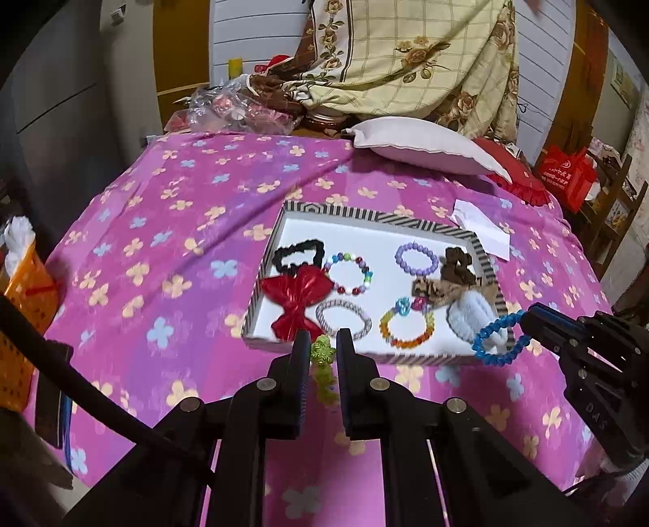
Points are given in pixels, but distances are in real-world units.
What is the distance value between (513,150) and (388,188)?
90.9cm

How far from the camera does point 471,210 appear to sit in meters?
0.457

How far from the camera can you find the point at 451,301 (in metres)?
0.299

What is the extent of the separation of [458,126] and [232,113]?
90.8 centimetres

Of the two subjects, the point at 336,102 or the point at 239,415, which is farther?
the point at 336,102

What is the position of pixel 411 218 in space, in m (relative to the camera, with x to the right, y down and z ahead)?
(0.138, -0.086, 0.377)

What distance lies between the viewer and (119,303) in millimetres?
258

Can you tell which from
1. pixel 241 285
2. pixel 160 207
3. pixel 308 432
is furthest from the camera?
pixel 160 207

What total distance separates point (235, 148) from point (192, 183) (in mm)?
184

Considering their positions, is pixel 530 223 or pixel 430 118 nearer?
pixel 530 223

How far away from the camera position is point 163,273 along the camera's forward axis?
0.297 m

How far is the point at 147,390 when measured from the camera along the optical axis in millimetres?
205

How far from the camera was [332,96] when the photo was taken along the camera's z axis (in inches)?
27.10

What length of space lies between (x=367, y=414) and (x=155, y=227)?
456mm

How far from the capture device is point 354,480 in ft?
0.581

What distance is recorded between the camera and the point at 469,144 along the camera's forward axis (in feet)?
1.603

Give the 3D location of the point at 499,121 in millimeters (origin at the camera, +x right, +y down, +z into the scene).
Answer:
(764, -661, 737)

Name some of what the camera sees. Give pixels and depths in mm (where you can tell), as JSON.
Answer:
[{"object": "striped tray", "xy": [399, 358], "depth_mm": 239}, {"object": "blue bracelet", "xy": [497, 339]}]
